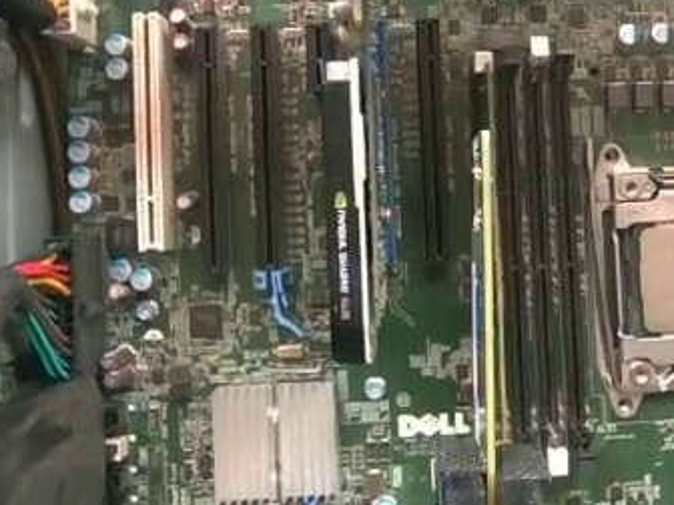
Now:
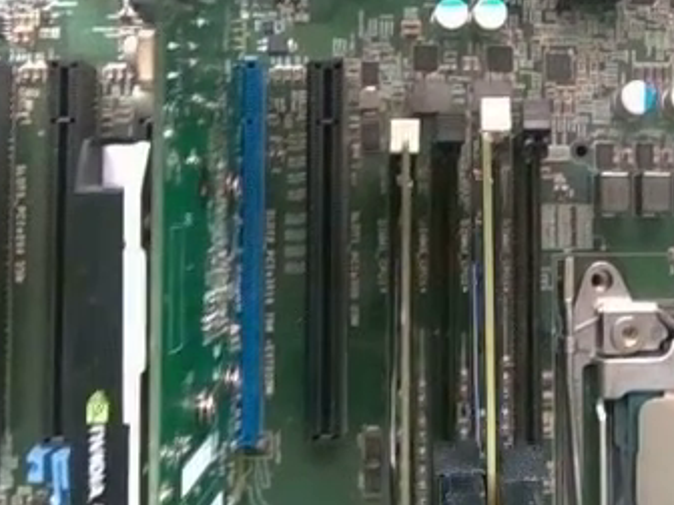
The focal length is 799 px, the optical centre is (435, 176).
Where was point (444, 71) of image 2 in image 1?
[502, 23]
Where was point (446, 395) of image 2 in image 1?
[514, 233]
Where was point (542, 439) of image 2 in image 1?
[577, 260]
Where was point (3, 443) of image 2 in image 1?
[229, 275]
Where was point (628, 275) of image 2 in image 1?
[628, 152]
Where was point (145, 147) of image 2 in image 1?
[355, 61]
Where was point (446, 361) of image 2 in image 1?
[513, 211]
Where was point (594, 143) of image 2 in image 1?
[602, 66]
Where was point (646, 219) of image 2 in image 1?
[639, 114]
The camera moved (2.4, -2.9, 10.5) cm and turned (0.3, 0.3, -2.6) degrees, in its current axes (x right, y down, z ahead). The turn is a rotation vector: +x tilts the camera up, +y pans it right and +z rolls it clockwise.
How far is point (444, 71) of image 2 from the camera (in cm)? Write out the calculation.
Same point in image 1: (502, 23)
Lens distortion: small
Corrected for the turn = (502, 23) rotated by (-0.3, -0.3, 2.6) degrees = (504, 30)
Disparity in x = 504 - 444 = 60 px
Pixels from centre = 504 - 435 = 69 px
Depth = (focal length · move right - pixels from centre · move ahead) / disparity = (799 · 2.4 - 69 · 10.5) / 60 = (1917.6 - 724.5) / 60 = 1193.1 / 60 = 19.9 cm
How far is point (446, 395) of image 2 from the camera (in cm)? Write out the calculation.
Same point in image 1: (514, 233)
Lens distortion: small
Corrected for the turn = (514, 233) rotated by (-0.3, -0.3, 2.6) degrees = (507, 241)
Disparity in y = 241 - 395 = -154 px
Pixels from centre = 241 - 176 = 65 px
Depth = (focal length · move down - pixels from centre · move ahead) / disparity = (799 · (-2.9) - 65 · 10.5) / (-154) = (-2317.1 - 682.5) / (-154) = -2999.6 / (-154) = 19.5 cm
